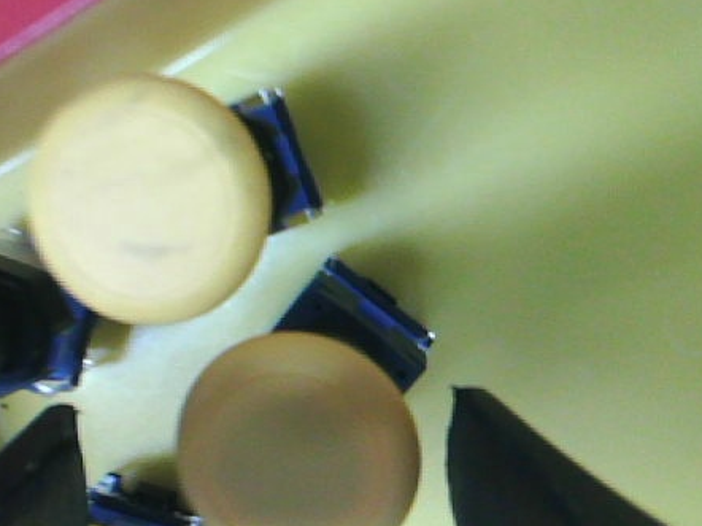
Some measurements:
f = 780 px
Lateral shift needed to align the end effector with the yellow tray at <523, 70> in cm?

right 5.9

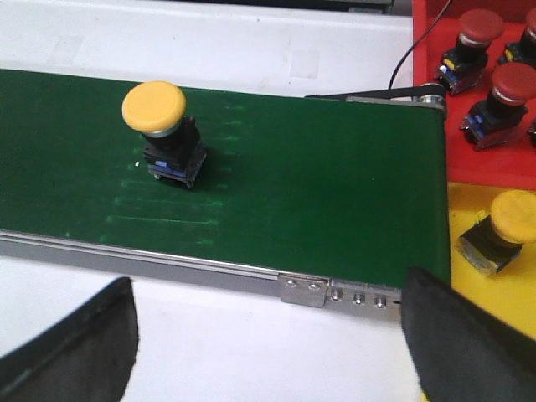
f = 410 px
Lateral shift needed to align the end effector with the red tray at <503, 165> in cm?

right 21.2

